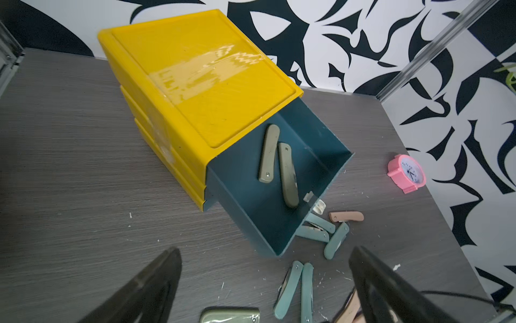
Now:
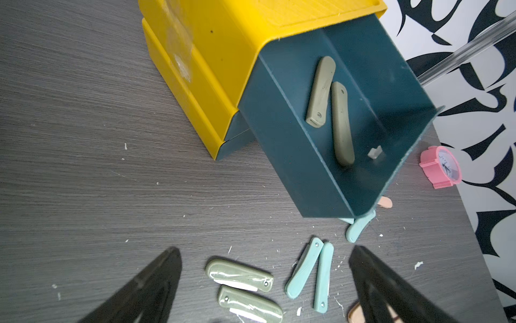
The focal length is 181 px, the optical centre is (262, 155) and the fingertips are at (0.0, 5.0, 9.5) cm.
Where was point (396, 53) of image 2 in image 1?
[317, 119]
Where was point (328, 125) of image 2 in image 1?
[277, 178]
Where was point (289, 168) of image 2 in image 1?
[242, 224]
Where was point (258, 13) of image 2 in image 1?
[204, 143]
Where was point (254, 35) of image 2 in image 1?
[203, 157]
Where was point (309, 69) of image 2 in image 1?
[259, 139]
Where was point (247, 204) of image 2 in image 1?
[234, 243]
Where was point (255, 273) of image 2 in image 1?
[243, 313]
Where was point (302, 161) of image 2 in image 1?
[246, 222]
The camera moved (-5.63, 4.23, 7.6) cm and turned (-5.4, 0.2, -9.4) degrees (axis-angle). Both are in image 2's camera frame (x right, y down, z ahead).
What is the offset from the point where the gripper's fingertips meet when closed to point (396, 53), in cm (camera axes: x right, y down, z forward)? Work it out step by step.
Match in image 1: (317, 119)
Lens distortion: small
Corrected for the turn = (317, 119) rotated by (5.4, -0.2, 9.4) degrees = (324, 111)
Shift in x = 324 - 396 = -72 px
Pixels from centre = 324 - 262 = 62 px
Depth = (focal length * move right - pixels from centre * move ahead) / shift = (181 * (-5.63) - 62 * 7.6) / (-72) = (-1019.03 - 471.2) / (-72) = -1490.23 / (-72) = 20.7 cm
Right of the camera ≈ 15.4 cm
Down from the camera ≈ -11.0 cm
From the fingertips = (right, down, depth) - fingertips = (15.4, -11.0, 20.7) - (0.0, 5.0, 9.5) = (15.4, -16.0, 11.2) cm
Between the fingers? no
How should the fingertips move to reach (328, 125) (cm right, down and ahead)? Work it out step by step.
Match in image 1: (277, 178)
Lens distortion: small
Corrected for the turn = (277, 178) rotated by (5.4, -0.2, 9.4) degrees = (274, 163)
Shift in x = 274 - 328 = -54 px
Pixels from centre = 274 - 262 = 12 px
Depth = (focal length * move right - pixels from centre * move ahead) / shift = (181 * (-5.63) - 12 * 7.6) / (-54) = (-1019.03 - 91.2) / (-54) = -1110.23 / (-54) = 20.6 cm
Right of the camera ≈ 7.5 cm
Down from the camera ≈ -3.2 cm
From the fingertips = (right, down, depth) - fingertips = (7.5, -3.2, 20.6) - (0.0, 5.0, 9.5) = (7.5, -8.2, 11.1) cm
Between the fingers? no
